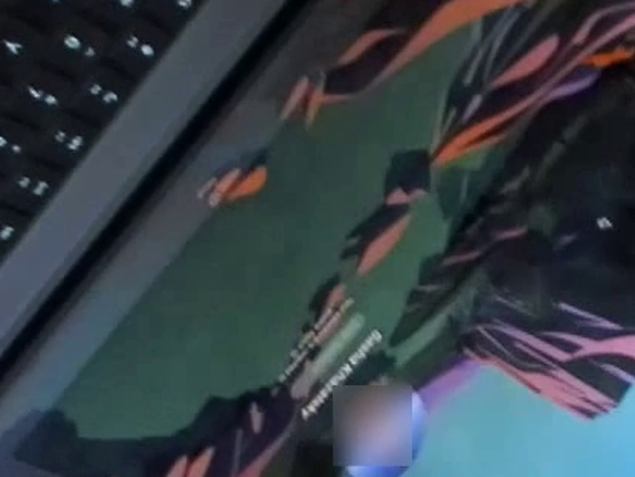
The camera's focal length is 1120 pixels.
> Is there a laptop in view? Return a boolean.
true
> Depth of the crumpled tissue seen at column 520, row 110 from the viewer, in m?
I can't answer that: there isn't a crumpled tissue in the photo.
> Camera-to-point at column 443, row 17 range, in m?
around 0.338 m
